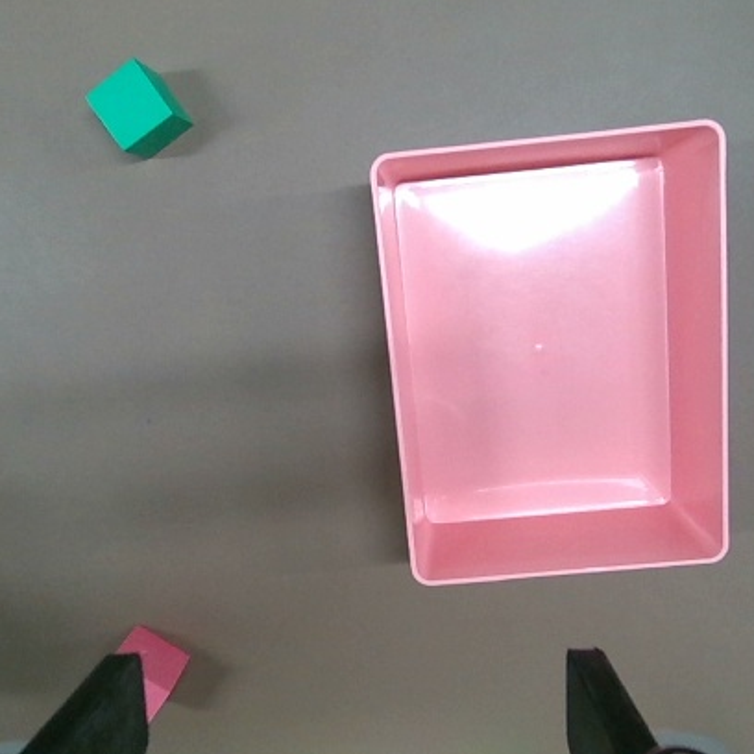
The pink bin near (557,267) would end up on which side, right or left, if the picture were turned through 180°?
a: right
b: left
b
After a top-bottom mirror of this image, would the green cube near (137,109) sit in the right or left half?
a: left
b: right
a
